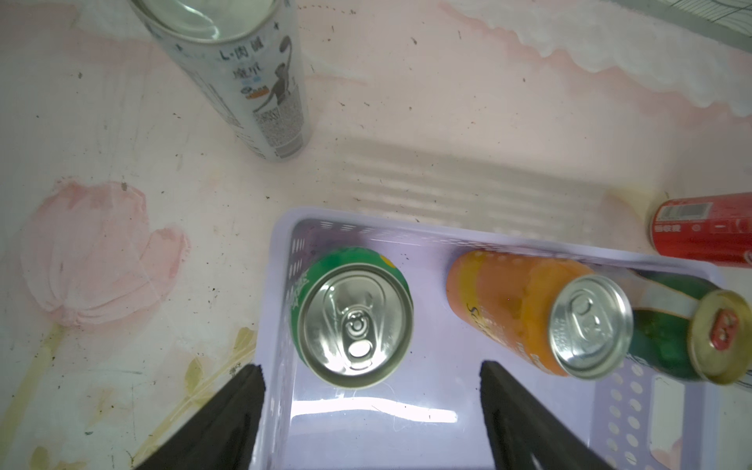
1. the orange can @ (502, 288) less than 0.2 m from the end effector fingertips
Yes or no?
yes
2. relative position of the green can @ (351, 307) wrt fingertips in gripper coords
Answer in m. Round it. Count right and down and forward as positive.
[-0.01, 0.00, 0.03]
3. How far to the left or right of where the gripper is pointing is the silver can @ (591, 324), in m? Round it. Use signs: + is right.
0.12
4. Say the depth of the silver can @ (591, 324). Answer in m. Round it.
0.15
